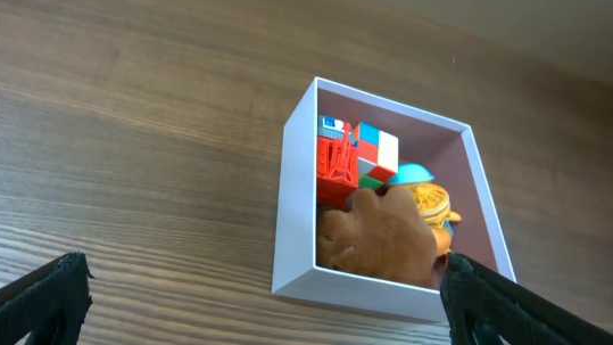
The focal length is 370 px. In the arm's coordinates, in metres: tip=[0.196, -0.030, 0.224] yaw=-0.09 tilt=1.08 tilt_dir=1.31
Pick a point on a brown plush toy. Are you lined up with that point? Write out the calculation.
Brown plush toy: pixel (377, 243)
Going straight down, the gripper lands: below the image
Error right in the image ≈ 0.155 m
Error up in the image ≈ 0.080 m
Image right, in the arm's axes = (cos(yaw), sin(yaw)) = (cos(-0.09), sin(-0.09)) = (0.996, -0.090)
Image up, in the arm's axes = (-sin(yaw), cos(yaw)) = (0.090, 0.996)
Move = error right · image right + error up · image up = 0.155 · (0.996, -0.090) + 0.080 · (0.090, 0.996) = (0.162, 0.066) m
Goal = tip + move = (0.196, -0.030) + (0.162, 0.066) = (0.358, 0.036) m
Distance to move = √(0.162² + 0.066²) = 0.175 m
Lined up (within 0.02 m)? 0.175 ≥ 0.02, so no
